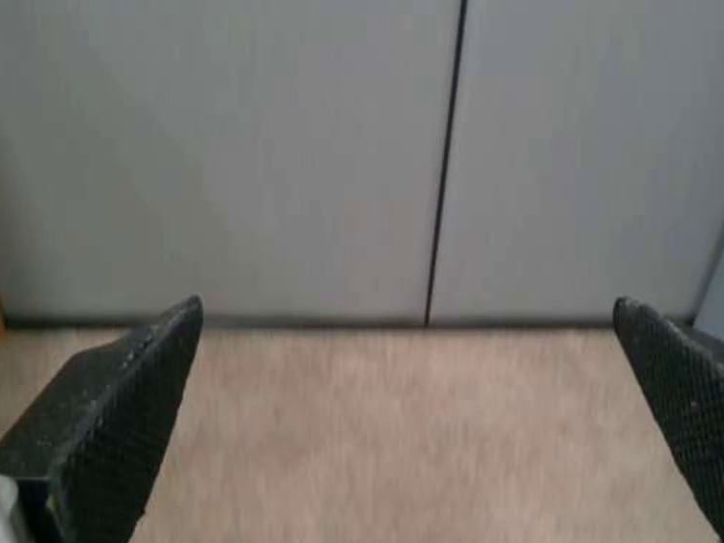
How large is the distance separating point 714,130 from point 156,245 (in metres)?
0.693

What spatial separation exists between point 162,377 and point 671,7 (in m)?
0.637

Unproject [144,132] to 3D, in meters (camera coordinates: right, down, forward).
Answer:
(-0.250, -0.120, 0.546)

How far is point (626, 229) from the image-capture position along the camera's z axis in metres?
0.603

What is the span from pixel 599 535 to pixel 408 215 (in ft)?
1.286

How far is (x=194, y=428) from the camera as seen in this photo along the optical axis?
60.9 centimetres

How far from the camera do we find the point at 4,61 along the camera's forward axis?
0.517m

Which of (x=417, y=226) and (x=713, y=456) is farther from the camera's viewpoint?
(x=417, y=226)

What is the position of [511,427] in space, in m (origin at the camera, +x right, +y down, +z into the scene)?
(0.214, 0.168, 0.669)

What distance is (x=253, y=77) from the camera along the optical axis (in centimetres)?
53.8

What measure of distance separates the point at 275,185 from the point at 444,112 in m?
0.210

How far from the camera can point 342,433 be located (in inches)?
24.61

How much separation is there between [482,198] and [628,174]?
18.5 cm

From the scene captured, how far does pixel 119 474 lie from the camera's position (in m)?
0.083

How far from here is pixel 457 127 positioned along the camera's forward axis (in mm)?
563

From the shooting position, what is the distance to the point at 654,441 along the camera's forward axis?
689 millimetres

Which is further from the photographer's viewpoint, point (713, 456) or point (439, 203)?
point (439, 203)

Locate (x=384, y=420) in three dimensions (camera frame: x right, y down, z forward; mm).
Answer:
(30, 153, 642)

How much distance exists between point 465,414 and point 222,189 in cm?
39.8

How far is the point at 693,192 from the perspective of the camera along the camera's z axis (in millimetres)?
593
